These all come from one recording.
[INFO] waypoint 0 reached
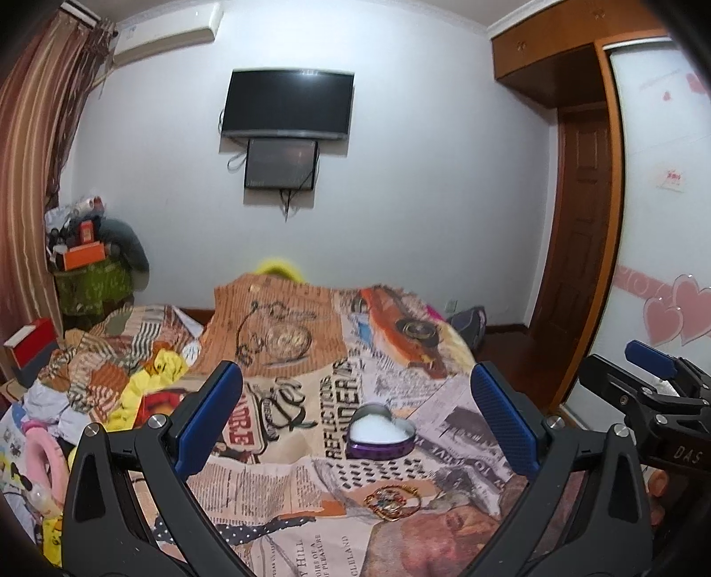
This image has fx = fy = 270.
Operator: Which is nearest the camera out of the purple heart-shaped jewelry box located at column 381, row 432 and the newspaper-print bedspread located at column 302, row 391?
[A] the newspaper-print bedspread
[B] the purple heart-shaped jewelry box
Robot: [B] the purple heart-shaped jewelry box
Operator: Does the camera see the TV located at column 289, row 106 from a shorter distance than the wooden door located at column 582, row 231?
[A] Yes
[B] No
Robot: [A] Yes
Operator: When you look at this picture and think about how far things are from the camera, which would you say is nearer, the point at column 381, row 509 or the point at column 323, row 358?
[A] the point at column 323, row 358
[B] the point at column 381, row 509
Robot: [B] the point at column 381, row 509
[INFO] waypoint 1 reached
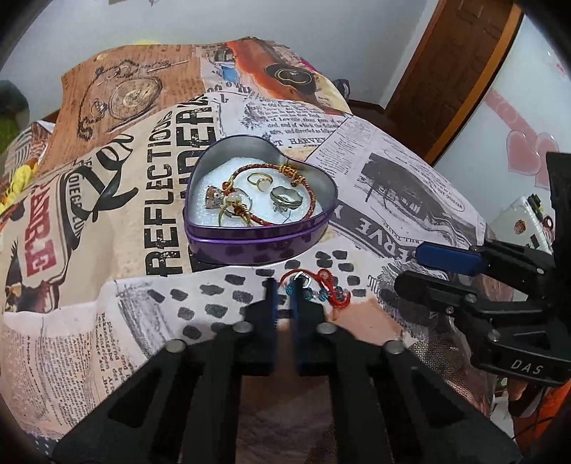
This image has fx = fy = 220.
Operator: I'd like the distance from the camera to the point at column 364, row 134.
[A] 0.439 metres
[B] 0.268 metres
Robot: [B] 0.268 metres
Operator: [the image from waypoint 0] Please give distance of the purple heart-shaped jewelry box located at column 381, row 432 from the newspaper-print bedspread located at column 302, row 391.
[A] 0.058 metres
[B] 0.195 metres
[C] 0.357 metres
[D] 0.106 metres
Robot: [B] 0.195 metres
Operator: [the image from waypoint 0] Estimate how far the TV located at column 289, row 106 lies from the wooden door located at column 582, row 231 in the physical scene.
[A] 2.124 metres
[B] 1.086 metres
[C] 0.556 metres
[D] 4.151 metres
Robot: [A] 2.124 metres
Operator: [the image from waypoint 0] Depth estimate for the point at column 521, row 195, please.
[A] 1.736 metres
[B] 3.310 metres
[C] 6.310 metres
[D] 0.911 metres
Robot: [A] 1.736 metres
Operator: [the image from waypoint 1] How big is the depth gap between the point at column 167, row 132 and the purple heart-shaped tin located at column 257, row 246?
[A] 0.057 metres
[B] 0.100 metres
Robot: [A] 0.057 metres
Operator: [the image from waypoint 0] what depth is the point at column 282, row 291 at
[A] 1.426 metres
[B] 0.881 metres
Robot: [B] 0.881 metres
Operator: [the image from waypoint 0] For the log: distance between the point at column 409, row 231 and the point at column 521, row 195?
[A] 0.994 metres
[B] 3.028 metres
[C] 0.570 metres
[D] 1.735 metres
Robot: [A] 0.994 metres
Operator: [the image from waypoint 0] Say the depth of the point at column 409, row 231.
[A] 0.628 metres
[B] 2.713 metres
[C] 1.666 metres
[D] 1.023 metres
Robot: [C] 1.666 metres
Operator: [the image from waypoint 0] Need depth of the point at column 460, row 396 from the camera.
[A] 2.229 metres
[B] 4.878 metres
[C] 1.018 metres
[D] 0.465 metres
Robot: [D] 0.465 metres
